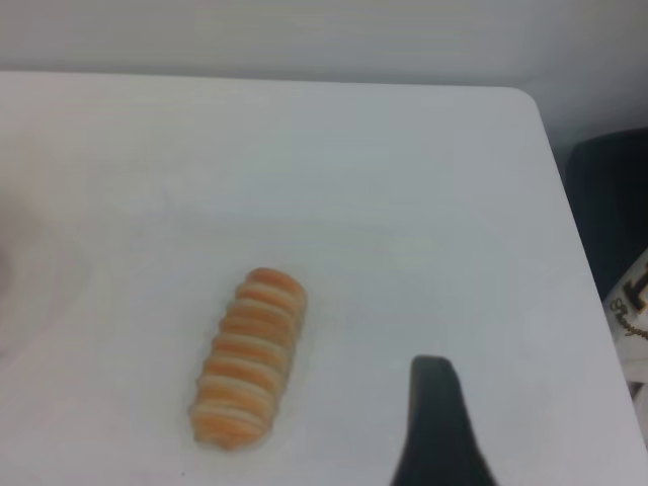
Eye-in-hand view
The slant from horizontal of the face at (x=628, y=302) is 69°.
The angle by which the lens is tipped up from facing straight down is 34°.
